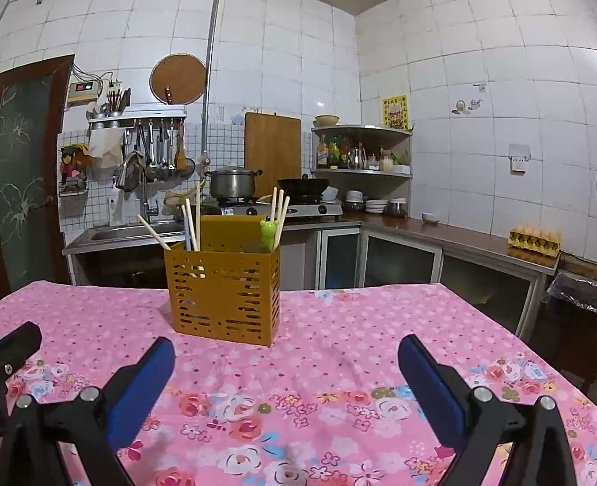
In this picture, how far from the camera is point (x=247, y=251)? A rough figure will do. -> around 0.4 metres
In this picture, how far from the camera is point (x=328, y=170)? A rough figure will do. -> around 1.9 metres
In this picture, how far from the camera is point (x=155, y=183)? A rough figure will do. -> around 1.4 metres
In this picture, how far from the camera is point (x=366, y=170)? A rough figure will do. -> around 1.8 metres
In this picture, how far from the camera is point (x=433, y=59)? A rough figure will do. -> around 1.5 metres
